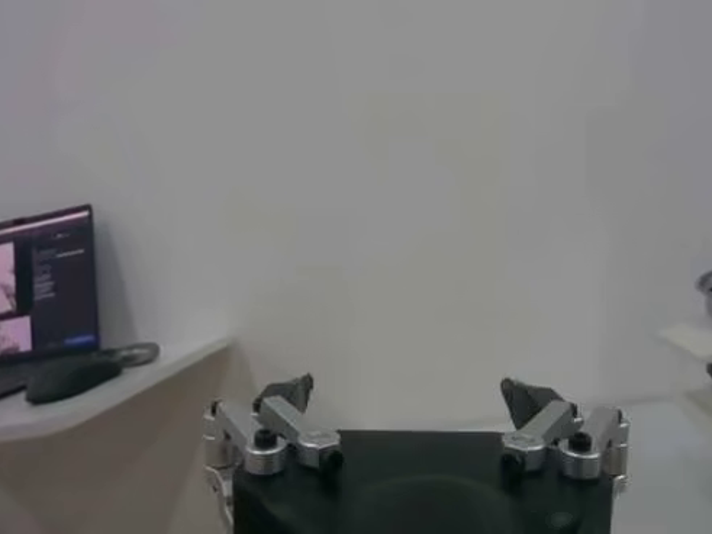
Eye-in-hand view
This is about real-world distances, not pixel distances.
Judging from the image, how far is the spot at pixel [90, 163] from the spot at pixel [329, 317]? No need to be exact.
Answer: I'd say 496 mm.
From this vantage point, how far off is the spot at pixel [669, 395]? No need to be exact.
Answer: About 659 mm.
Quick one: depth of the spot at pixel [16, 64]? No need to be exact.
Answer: It's roughly 874 mm from the lens.
